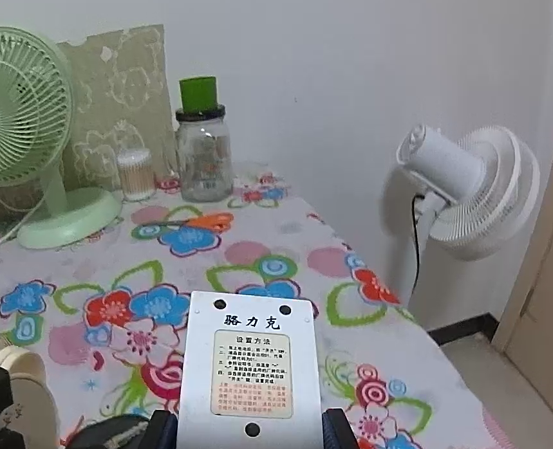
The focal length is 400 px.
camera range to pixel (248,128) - 71.3 centimeters
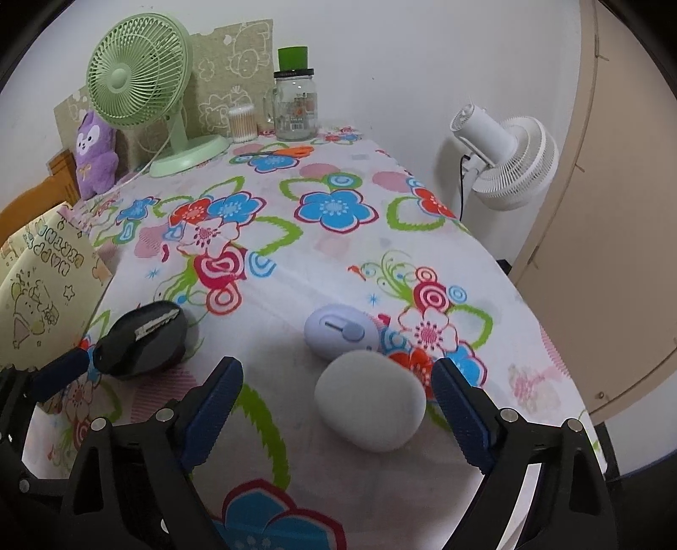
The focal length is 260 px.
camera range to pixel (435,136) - 59.4 centimeters
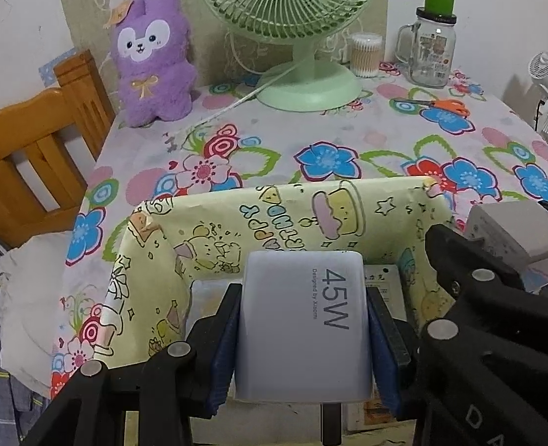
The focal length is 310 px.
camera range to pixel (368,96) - 43.5 centimeters
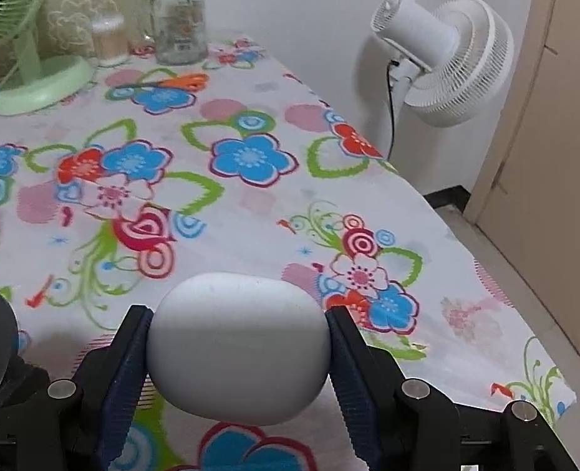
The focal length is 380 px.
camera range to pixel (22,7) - 30.1 centimeters
